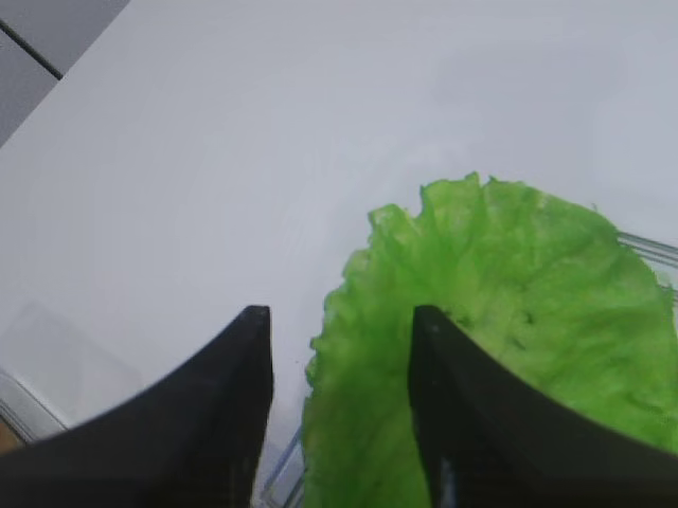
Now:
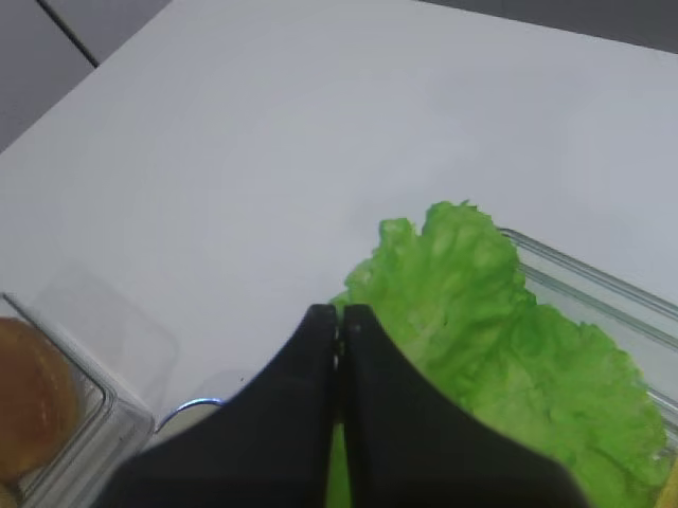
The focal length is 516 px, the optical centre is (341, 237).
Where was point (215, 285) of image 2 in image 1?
[178, 306]
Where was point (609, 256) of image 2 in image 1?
[632, 212]
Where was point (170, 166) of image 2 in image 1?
[127, 181]
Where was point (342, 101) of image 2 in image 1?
[305, 81]
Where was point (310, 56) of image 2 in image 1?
[269, 40]
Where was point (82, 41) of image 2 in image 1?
[57, 72]
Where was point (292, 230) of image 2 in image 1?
[259, 232]
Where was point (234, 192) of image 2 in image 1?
[195, 199]
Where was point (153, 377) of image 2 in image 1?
hidden
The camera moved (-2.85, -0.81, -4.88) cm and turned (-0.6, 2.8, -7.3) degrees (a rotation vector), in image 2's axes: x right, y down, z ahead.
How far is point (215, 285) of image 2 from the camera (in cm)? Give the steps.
Same point in image 1: (178, 306)
Lens distortion: small
With the camera's turn undone = (178, 306) rotated by (0.6, -2.8, 7.3) degrees = (143, 278)
Parallax in x = 143 - 215 = -72 px
Pixels from centre = 143 - 341 = -198 px
Depth = (focal length * move right - pixels from centre * move ahead) / parallax = (516 * (-2.85) - (-198) * (-4.88)) / (-72) = (-1470.6 - 966.24) / (-72) = -2436.84 / (-72) = 33.8 cm
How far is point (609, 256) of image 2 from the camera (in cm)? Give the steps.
Same point in image 1: (632, 212)
Lens distortion: small
With the camera's turn undone = (632, 212) rotated by (0.6, -2.8, 7.3) degrees = (601, 242)
Parallax in y = 242 - 256 = -14 px
Pixels from centre = 242 - 237 = 5 px
Depth = (focal length * move down - pixels from centre * move ahead) / parallax = (516 * (-0.81) - 5 * (-4.88)) / (-14) = (-417.96 - (-24.4)) / (-14) = -393.56 / (-14) = 28.1 cm
